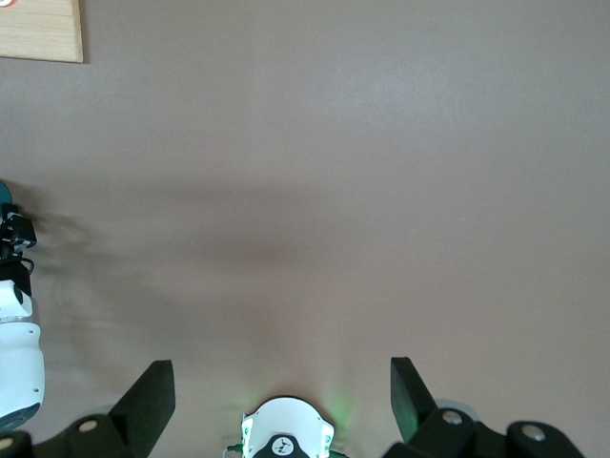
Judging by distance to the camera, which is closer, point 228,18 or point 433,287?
point 228,18

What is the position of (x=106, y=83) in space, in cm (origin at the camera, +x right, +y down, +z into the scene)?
(-33.4, -24.4, 60.7)

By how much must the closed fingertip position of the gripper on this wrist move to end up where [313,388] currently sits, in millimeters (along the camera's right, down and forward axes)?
(22, 258, 575)

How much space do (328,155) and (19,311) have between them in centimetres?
50.3

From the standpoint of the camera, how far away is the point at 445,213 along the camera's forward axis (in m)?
0.63

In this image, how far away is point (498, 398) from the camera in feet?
2.36

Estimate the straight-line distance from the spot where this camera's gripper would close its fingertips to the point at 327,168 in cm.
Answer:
48.9

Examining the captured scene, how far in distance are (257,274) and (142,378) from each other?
1.804 ft

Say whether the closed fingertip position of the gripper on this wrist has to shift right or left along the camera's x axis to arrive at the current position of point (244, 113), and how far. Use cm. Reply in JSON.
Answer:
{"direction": "left", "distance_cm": 9.3}

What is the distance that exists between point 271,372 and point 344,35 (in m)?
0.62

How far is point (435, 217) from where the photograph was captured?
2.075 ft

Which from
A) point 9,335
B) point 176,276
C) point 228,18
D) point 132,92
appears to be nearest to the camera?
point 9,335

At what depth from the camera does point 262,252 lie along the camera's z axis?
0.67m

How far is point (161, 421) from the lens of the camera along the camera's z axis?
0.14 metres

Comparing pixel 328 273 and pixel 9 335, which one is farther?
pixel 328 273

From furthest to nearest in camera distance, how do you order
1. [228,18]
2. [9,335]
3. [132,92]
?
[132,92] → [228,18] → [9,335]

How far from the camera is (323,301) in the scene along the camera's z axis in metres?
0.69

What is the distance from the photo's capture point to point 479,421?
0.73m

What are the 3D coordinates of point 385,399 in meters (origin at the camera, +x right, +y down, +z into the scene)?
(0.157, 0.338, 0.736)

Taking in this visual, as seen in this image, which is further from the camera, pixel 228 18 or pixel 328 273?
pixel 328 273

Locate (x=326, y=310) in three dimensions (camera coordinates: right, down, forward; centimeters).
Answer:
(3.6, 15.0, 69.2)

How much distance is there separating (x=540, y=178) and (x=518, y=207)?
56mm

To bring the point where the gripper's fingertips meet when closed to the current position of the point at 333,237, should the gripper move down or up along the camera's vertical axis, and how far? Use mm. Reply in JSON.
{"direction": "up", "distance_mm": 48}

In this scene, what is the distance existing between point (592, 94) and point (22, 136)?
94.5 centimetres

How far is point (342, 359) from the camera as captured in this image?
717 mm

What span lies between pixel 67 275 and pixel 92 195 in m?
0.17

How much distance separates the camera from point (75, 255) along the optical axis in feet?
2.27
